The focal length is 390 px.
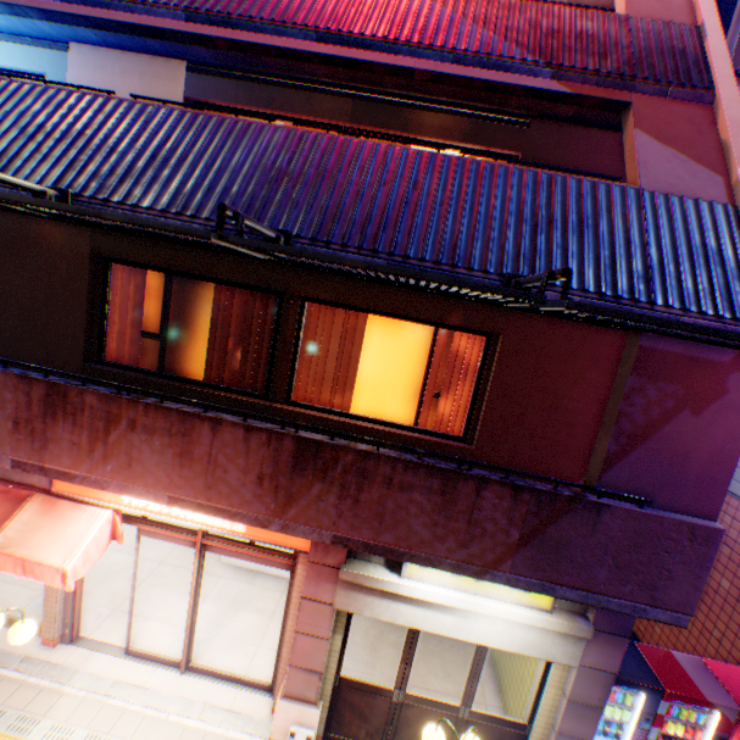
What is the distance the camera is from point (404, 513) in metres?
4.36

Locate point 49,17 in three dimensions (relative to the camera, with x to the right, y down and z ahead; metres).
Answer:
(-4.90, -5.39, 6.01)

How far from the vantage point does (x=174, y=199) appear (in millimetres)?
4323

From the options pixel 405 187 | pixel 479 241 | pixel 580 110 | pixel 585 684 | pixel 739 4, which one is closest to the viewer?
pixel 479 241

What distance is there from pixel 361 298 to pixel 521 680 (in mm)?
7229

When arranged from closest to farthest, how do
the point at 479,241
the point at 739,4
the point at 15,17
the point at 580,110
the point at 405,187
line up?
the point at 479,241 → the point at 405,187 → the point at 580,110 → the point at 15,17 → the point at 739,4

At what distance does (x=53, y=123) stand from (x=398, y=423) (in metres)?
5.79

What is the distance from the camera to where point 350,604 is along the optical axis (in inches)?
221

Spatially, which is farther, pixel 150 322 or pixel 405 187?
pixel 150 322

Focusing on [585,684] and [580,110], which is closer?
[585,684]

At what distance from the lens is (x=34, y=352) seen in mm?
6003

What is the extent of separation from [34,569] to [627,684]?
885 centimetres

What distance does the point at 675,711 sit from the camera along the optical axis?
6156 mm

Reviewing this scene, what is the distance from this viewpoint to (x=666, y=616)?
13.9ft

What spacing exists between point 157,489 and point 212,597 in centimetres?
549

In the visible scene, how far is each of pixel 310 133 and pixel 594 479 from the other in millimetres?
5227

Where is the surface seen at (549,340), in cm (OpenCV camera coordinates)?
(240, -39, 517)

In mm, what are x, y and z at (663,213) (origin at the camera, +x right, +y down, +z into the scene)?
(3356, -1782, 4396)

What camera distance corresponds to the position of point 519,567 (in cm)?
431

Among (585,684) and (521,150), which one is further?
(521,150)

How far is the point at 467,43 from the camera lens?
5.57 metres

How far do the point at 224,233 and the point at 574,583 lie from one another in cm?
539

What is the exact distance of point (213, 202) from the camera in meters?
4.31
